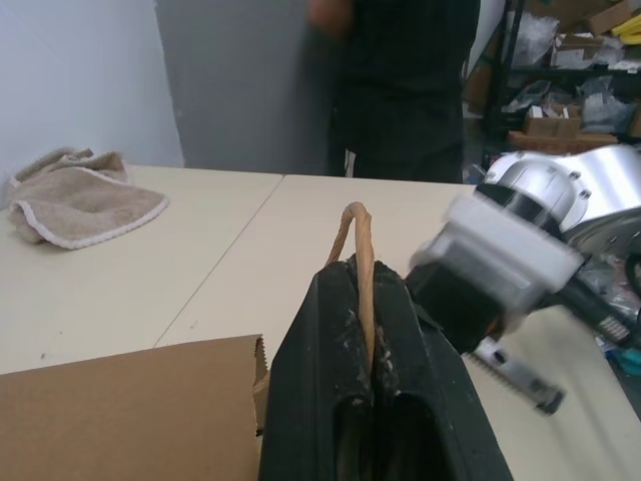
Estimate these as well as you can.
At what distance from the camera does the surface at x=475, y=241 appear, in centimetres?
Approximately 16.1 centimetres.

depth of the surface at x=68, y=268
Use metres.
Approximately 0.469 metres.

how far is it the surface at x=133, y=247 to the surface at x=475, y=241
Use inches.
Approximately 18.1 inches.

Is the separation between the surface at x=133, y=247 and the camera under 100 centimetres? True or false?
True.

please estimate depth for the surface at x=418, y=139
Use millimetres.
Approximately 901 millimetres.

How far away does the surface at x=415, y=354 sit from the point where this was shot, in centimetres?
Approximately 6.1 centimetres.

